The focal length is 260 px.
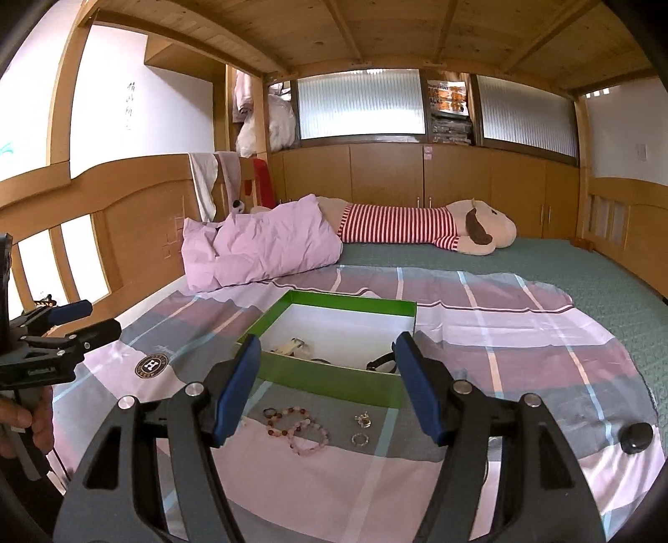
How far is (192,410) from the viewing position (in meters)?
0.063

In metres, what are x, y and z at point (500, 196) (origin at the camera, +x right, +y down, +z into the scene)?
(0.899, -0.402, 1.103)

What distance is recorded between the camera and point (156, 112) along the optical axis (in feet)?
5.224

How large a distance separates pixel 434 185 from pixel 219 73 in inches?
107.46

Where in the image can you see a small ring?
(360, 439)

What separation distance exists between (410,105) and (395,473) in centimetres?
149.1

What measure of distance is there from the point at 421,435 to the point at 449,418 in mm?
283

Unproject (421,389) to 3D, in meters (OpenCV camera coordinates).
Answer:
(0.033, 0.042, 0.082)

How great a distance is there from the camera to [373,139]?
4.099ft

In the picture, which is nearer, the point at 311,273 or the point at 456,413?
the point at 456,413

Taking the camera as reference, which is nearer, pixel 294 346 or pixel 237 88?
pixel 294 346

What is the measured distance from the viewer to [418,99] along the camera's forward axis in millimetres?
1100

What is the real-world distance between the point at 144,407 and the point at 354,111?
1.493 meters

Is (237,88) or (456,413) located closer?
(456,413)

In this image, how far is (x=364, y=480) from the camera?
223mm

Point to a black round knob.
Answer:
[635,437]

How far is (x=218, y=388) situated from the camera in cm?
7.5

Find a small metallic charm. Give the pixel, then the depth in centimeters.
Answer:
(363, 419), 31.0 centimeters

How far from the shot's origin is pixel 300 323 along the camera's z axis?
0.550 metres

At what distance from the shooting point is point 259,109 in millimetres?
1184
